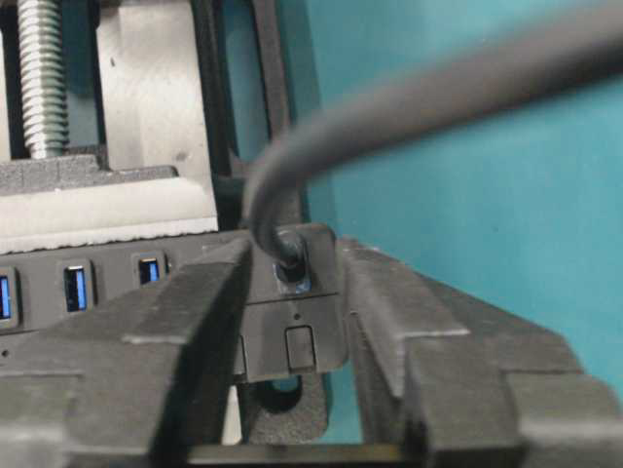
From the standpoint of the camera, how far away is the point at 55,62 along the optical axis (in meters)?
0.203

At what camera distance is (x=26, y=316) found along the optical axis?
179 millimetres

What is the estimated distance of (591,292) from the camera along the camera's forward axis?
257 millimetres

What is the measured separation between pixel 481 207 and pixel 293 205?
0.078 meters

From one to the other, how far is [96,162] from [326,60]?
109 millimetres

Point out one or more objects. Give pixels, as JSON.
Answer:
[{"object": "USB", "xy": [289, 256]}]

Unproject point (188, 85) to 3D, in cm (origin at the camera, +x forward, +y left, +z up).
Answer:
(22.1, 4.2, 5.4)

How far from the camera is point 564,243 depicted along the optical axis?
25.9 cm

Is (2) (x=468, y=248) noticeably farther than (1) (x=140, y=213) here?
Yes

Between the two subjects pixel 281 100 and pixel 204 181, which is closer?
pixel 204 181

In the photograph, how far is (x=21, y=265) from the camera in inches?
7.15

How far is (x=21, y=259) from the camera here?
0.182 m

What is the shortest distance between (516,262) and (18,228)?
184 millimetres

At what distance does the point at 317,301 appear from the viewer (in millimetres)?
189

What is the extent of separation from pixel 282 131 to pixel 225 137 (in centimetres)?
2.2

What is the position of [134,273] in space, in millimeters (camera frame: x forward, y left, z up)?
(184, 50, -9)

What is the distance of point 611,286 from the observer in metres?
0.259
